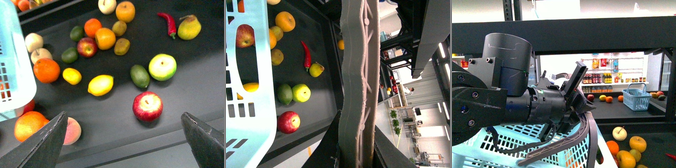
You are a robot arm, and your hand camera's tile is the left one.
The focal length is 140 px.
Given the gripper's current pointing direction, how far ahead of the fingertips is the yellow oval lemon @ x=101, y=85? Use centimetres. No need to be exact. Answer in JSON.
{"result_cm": 31}
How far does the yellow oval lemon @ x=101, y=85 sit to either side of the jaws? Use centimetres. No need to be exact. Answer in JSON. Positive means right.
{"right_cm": -4}
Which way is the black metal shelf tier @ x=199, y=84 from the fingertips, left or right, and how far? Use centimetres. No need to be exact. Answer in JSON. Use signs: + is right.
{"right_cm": 26}
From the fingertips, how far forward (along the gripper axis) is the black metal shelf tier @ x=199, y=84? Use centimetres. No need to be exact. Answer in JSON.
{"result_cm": 30}
